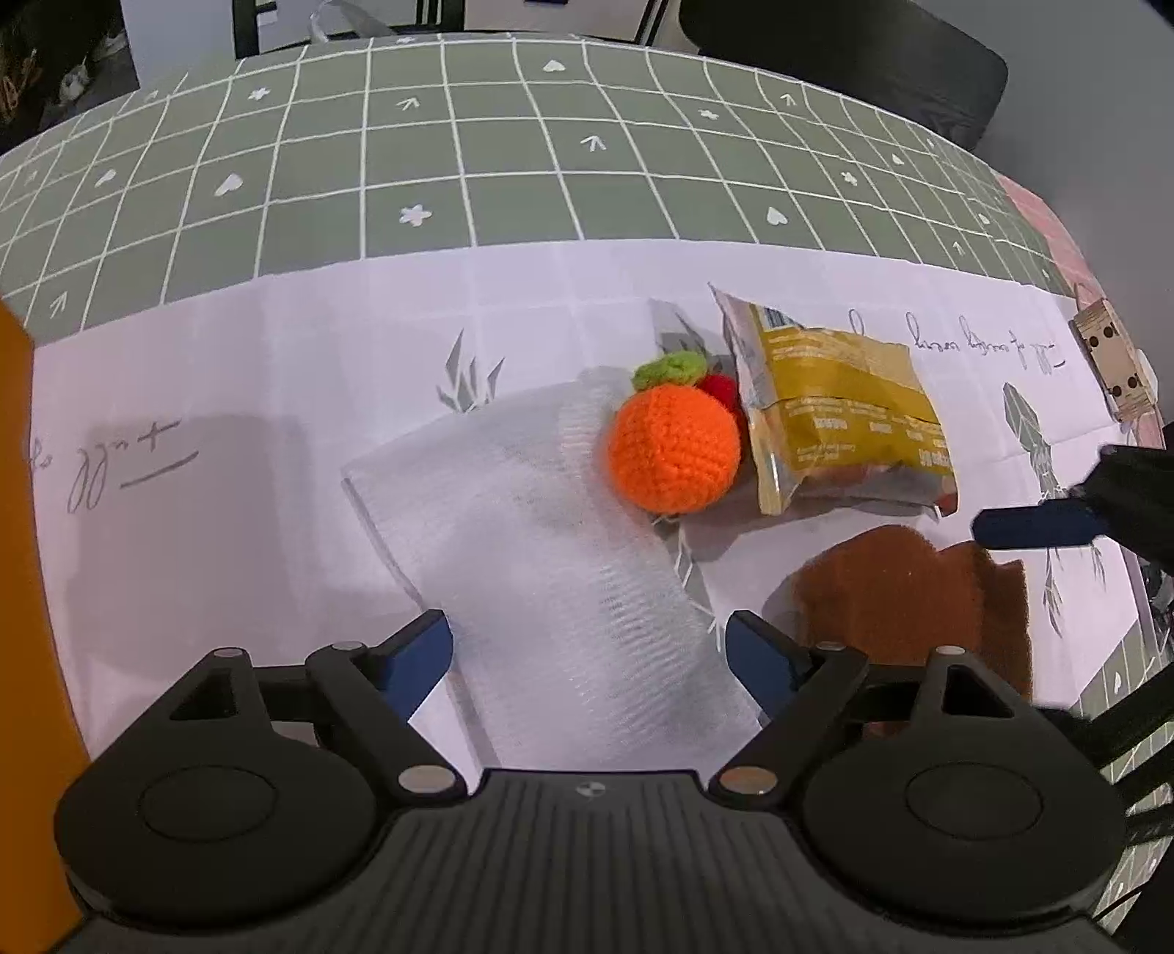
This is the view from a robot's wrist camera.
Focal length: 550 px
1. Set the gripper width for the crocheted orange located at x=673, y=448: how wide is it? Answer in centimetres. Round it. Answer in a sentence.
A gripper closing on the crocheted orange located at x=673, y=448 needs an opening of about 4 cm.
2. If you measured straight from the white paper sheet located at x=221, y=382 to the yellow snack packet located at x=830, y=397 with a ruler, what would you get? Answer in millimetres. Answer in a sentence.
The Euclidean distance from the white paper sheet located at x=221, y=382 to the yellow snack packet located at x=830, y=397 measures 217 mm.
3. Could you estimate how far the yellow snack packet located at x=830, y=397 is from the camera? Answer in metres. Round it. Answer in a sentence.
Looking through the camera, the yellow snack packet located at x=830, y=397 is about 0.17 m away.
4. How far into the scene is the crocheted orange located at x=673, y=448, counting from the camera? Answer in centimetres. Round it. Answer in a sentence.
In camera coordinates, the crocheted orange located at x=673, y=448 has a depth of 16 cm.
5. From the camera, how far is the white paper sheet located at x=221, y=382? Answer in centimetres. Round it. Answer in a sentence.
The white paper sheet located at x=221, y=382 sits 16 cm from the camera.
